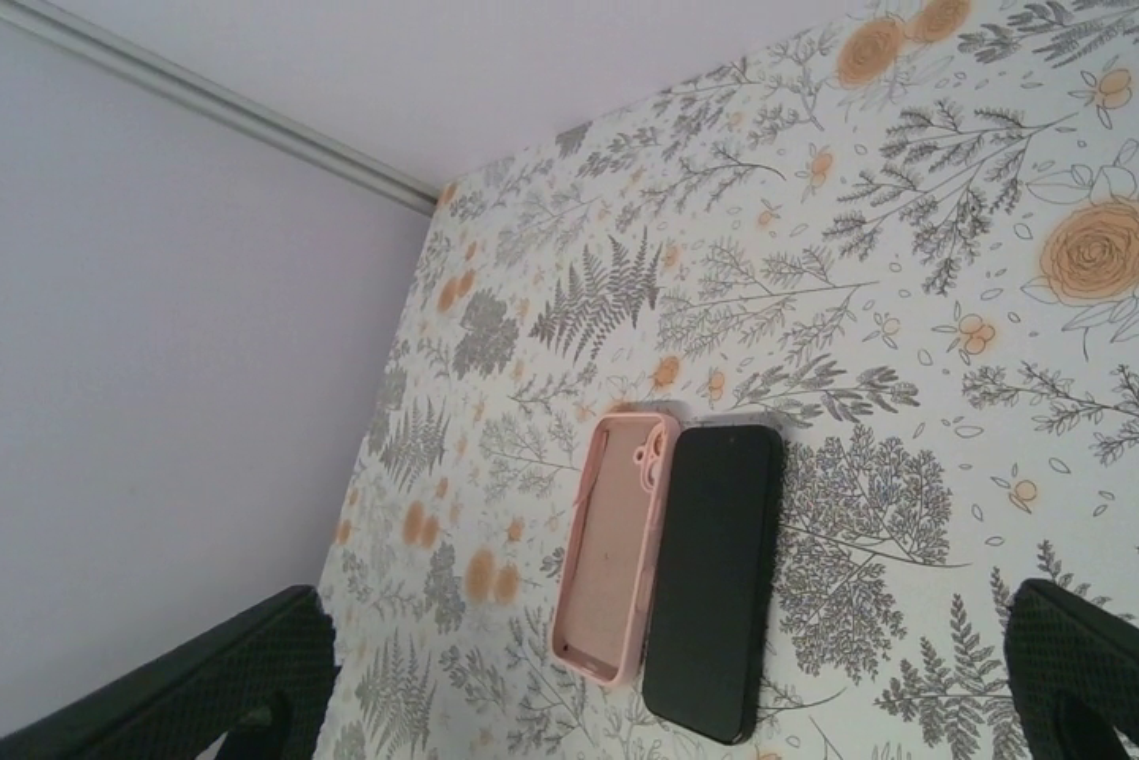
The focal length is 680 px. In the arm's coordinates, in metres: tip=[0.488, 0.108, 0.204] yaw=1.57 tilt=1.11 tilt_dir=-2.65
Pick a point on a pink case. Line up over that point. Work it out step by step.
Pink case: at (600, 624)
Going straight down, the gripper lands at: (1102, 685)
Gap right in the picture: about -0.250 m
Gap up in the picture: about 0.042 m
Picture right, in the arm's axes = (cos(yaw), sin(yaw)) = (cos(1.57), sin(1.57)) = (0.001, 1.000)
Picture up, in the arm's axes = (-sin(yaw), cos(yaw)) = (-1.000, 0.001)
Move = gap right * picture right + gap up * picture up = -0.250 * (0.001, 1.000) + 0.042 * (-1.000, 0.001) = (-0.042, -0.250) m
Target = tip + move = (0.488, 0.108) + (-0.042, -0.250) = (0.446, -0.142) m
Length of the move = sqrt((-0.042)^2 + (-0.250)^2) = 0.254 m
Lined up before the move (within 0.02 m)? 0.254 >= 0.02, so no
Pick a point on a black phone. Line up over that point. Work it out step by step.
Black phone: at (720, 523)
Going straight down, the gripper lands at: (1102, 685)
Gap right in the picture: about -0.149 m
Gap up in the picture: about 0.080 m
Picture right, in the arm's axes = (cos(yaw), sin(yaw)) = (cos(1.57), sin(1.57)) = (0.001, 1.000)
Picture up, in the arm's axes = (-sin(yaw), cos(yaw)) = (-1.000, 0.001)
Move = gap right * picture right + gap up * picture up = -0.149 * (0.001, 1.000) + 0.080 * (-1.000, 0.001) = (-0.080, -0.149) m
Target = tip + move = (0.488, 0.108) + (-0.080, -0.149) = (0.408, -0.041) m
Length of the move = sqrt((-0.080)^2 + (-0.149)^2) = 0.169 m
Lined up before the move (within 0.02 m)? 0.169 >= 0.02, so no
